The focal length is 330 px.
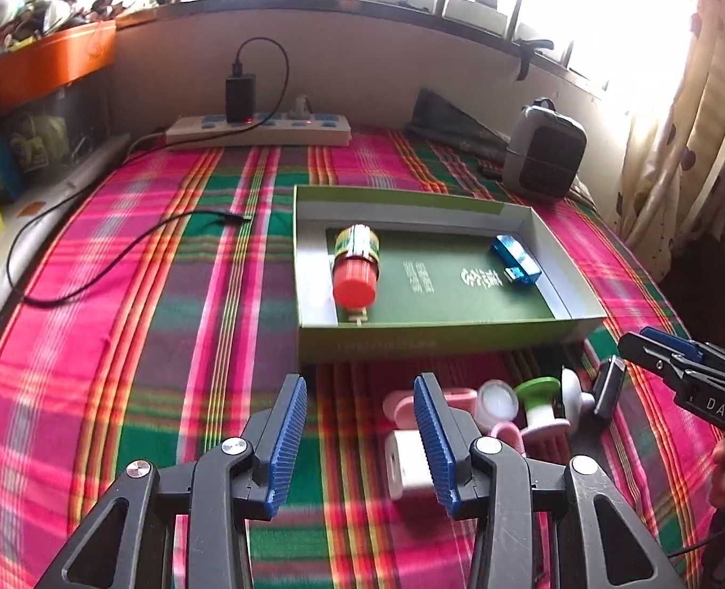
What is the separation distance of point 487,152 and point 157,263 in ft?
1.642

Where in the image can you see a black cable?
[233, 218]

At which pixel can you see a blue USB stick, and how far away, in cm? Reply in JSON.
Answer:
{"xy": [515, 259], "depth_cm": 27.1}

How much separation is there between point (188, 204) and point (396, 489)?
293mm

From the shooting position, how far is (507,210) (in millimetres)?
304

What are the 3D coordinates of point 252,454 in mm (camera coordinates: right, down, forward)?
(-28, 40, 73)

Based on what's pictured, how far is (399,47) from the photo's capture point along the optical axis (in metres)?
0.410

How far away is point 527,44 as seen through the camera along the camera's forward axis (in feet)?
1.319

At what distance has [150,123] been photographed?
0.415 metres

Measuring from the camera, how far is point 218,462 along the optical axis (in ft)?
0.222

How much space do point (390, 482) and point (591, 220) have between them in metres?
0.508

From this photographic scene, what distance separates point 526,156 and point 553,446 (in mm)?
356

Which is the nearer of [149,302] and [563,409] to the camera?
[563,409]

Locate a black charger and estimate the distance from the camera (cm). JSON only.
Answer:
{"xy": [240, 98], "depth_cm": 35.9}

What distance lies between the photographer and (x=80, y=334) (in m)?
0.165

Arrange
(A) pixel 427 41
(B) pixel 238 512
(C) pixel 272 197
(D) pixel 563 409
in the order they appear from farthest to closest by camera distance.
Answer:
(A) pixel 427 41 → (C) pixel 272 197 → (D) pixel 563 409 → (B) pixel 238 512

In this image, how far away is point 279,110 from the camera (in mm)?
454

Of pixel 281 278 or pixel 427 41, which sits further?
pixel 427 41

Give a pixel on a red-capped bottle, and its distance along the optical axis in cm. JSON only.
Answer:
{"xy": [356, 267], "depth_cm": 20.5}

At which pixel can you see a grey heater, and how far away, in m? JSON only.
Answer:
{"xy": [544, 150], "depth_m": 0.361}

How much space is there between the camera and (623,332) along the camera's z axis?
0.258 meters

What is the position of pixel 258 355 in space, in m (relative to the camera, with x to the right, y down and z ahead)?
(-0.061, 0.036, 0.186)
